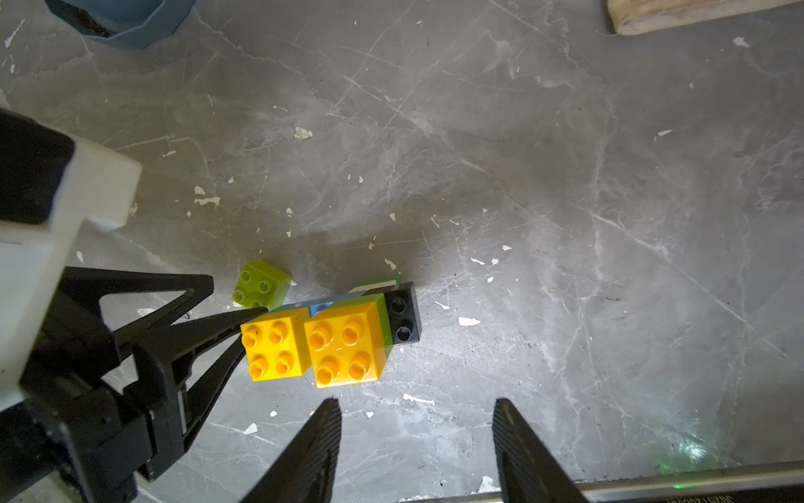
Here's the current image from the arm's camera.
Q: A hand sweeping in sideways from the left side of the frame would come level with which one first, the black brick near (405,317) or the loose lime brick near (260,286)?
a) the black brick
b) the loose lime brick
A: b)
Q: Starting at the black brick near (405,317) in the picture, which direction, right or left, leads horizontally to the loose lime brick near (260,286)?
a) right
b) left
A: b)
